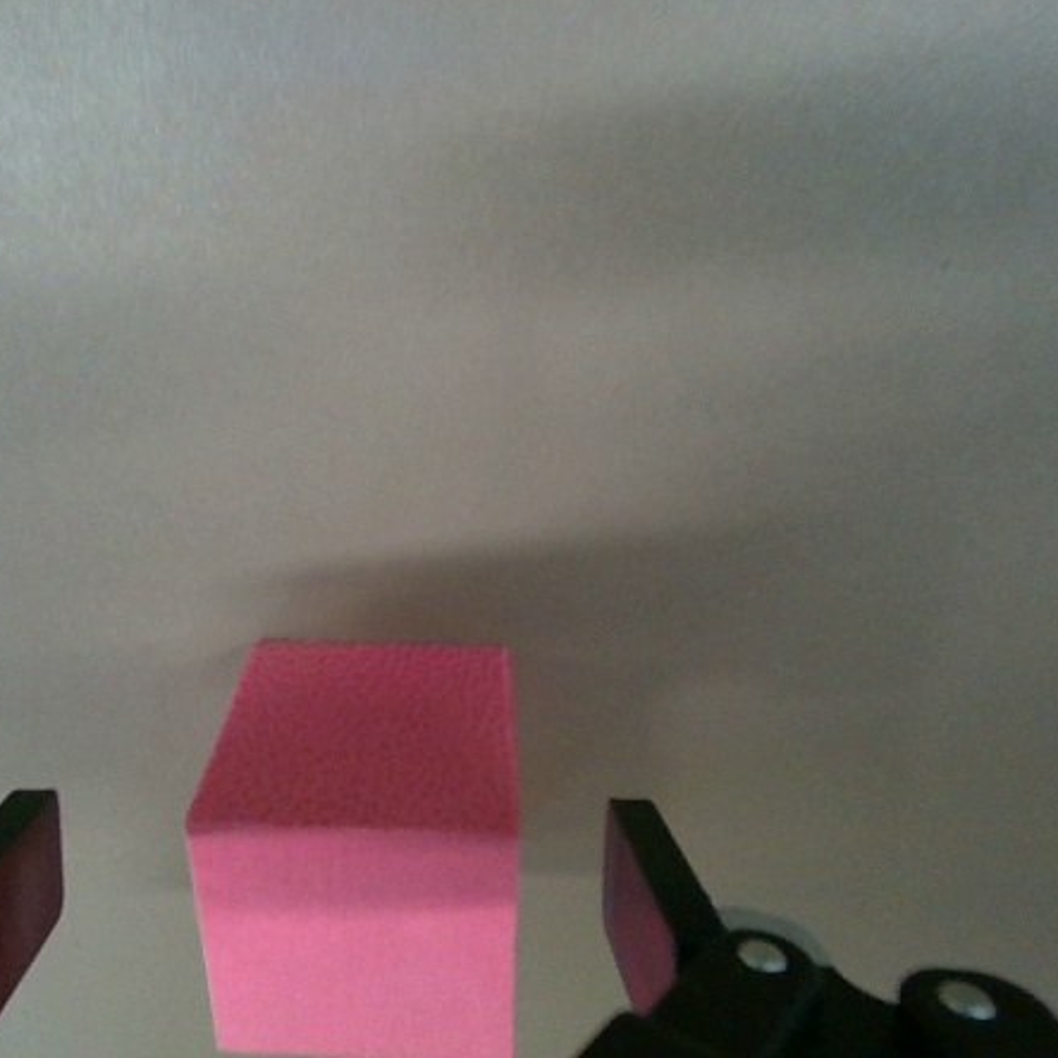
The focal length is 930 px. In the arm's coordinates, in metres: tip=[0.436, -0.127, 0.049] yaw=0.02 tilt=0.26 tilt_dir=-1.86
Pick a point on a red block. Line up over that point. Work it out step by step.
Red block: pixel (357, 849)
Going straight down, the gripper lands at: (334, 840)
Offset right in the picture: about 0.004 m
Offset up in the picture: about -0.001 m
Picture right, in the arm's axes = (cos(yaw), sin(yaw)) = (cos(0.02), sin(0.02)) = (1.000, 0.020)
Picture up, in the arm's axes = (-sin(yaw), cos(yaw)) = (-0.020, 1.000)
Move = offset right * picture right + offset up * picture up = 0.004 * (1.000, 0.020) + (-0.001) * (-0.020, 1.000) = (0.004, -0.001) m
Goal = tip + move = (0.436, -0.127) + (0.004, -0.001) = (0.440, -0.128) m
Distance to move = sqrt(0.004^2 + (-0.001)^2) = 0.004 m
Lined up before moving (within 0.02 m)? 0.004 < 0.02, so yes
